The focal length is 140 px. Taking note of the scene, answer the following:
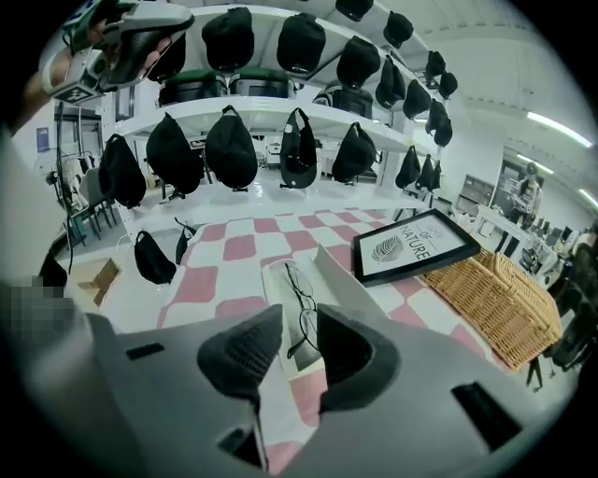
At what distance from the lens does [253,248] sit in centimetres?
29.3

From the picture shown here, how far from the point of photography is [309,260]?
269 millimetres

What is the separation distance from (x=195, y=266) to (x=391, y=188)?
171.8 cm

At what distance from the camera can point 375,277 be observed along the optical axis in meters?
0.200

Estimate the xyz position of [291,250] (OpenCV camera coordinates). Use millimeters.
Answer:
(-12, 30, 296)

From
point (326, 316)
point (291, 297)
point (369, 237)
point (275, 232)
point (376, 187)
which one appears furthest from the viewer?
point (376, 187)

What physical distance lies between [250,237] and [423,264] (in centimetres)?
34.0

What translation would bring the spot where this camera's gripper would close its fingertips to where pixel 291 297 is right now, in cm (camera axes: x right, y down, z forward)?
(-0.3, 3.5, 8.9)

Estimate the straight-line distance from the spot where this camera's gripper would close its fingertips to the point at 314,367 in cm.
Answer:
9.5

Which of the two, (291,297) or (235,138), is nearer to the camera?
(291,297)

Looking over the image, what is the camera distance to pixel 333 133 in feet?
2.404

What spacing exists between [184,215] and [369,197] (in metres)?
0.964

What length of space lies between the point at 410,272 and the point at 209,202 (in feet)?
2.184

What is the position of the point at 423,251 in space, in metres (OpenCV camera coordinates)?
(0.198, 0.023, 0.178)

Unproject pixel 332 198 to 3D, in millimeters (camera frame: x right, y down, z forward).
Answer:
(174, -194, 689)

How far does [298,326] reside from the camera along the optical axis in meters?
0.160

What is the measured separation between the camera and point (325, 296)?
0.661 ft

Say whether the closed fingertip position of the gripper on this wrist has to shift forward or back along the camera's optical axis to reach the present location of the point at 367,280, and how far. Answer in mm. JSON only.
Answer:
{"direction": "forward", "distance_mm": 98}

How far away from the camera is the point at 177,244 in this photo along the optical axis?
469mm

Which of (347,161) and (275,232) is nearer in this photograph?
(275,232)

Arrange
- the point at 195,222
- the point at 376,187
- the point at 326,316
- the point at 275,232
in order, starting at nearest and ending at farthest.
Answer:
the point at 326,316 → the point at 275,232 → the point at 195,222 → the point at 376,187

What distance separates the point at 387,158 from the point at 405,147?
0.655m

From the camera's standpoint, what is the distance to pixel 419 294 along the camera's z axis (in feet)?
0.634

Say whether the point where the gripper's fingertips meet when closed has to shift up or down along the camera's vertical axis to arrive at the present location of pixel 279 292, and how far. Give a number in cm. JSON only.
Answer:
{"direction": "down", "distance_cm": 3.0}

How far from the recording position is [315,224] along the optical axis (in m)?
0.406

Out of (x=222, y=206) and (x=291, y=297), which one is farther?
(x=222, y=206)

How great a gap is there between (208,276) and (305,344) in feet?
0.615
